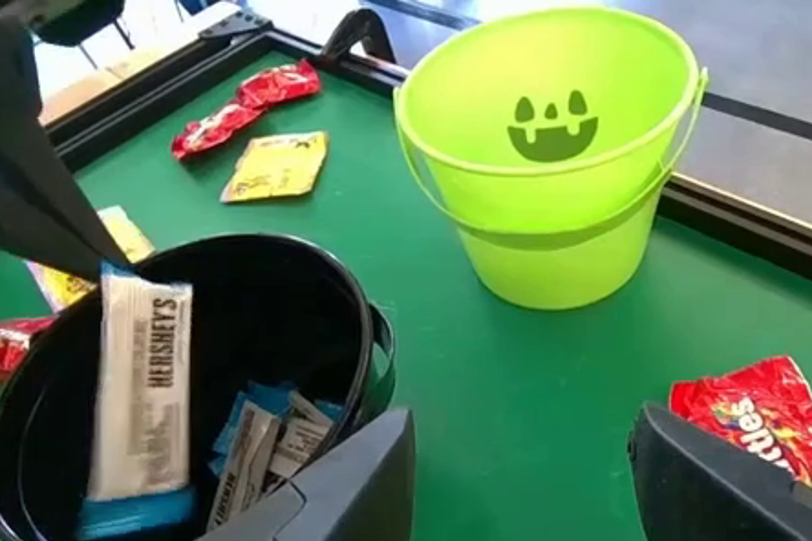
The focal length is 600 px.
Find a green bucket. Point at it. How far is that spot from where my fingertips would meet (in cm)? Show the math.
Where the fingertips would meet: pixel (532, 430), depth ≈ 10.9 cm
Green bucket: pixel (545, 101), depth ≈ 37.3 cm
Ahead = object depth - fingertip depth = 37.3 - 10.9 = 26.4 cm
Right of the fingertips ≈ 3.4 cm
Down from the fingertips ≈ -16.2 cm
Total distance = √(ahead² + right² + down²) = √(26.4² + 3.4² + (-16.2)²) = 31.2 cm
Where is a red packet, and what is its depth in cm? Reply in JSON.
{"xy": [752, 404], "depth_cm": 29.0}
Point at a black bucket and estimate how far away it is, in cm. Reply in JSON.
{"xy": [286, 322], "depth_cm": 29.3}
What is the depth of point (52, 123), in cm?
56.7
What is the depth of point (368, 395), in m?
0.206
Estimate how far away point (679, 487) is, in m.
0.085
